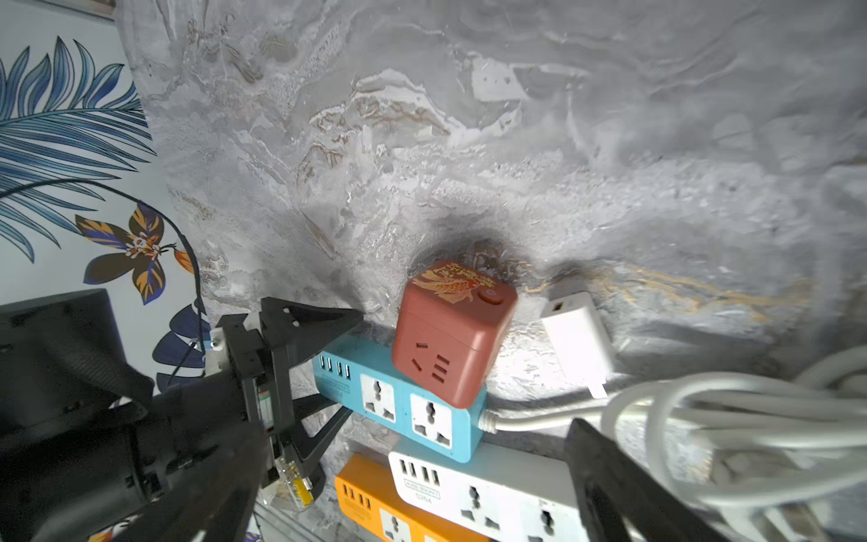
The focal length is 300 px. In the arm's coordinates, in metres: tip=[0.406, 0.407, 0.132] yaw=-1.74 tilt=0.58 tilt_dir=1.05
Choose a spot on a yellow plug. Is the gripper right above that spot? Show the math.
Yellow plug: at (375, 506)
Where the gripper would land: (500, 338)
Gap right in the picture ≈ -0.114 m
Gap up in the picture ≈ -0.211 m
Picture right, in the arm's axes = (cos(yaw), sin(yaw)) = (cos(-1.74), sin(-1.74)) = (-0.168, -0.986)
Picture up, in the arm's axes = (-sin(yaw), cos(yaw)) = (0.986, -0.168)
Move = gap right × picture right + gap up × picture up = -0.114 × (-0.168, -0.986) + (-0.211) × (0.986, -0.168) = (-0.189, 0.148) m
Target = tip + move = (0.406, 0.407) + (-0.189, 0.148) = (0.217, 0.555) m
Distance to move = √((-0.189)² + 0.148²) = 0.240 m
Lined up (within 0.02 m)? 0.240 ≥ 0.02, so no
